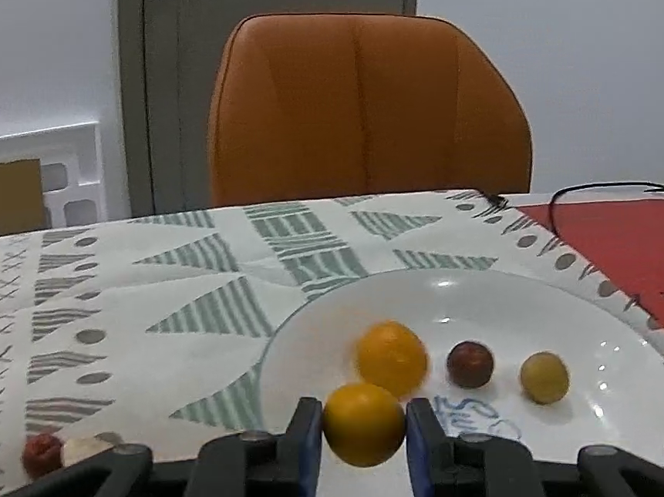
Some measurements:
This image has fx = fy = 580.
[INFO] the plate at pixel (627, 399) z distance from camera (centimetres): 27
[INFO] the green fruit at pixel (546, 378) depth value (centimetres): 29
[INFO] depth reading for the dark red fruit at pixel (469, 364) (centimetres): 30
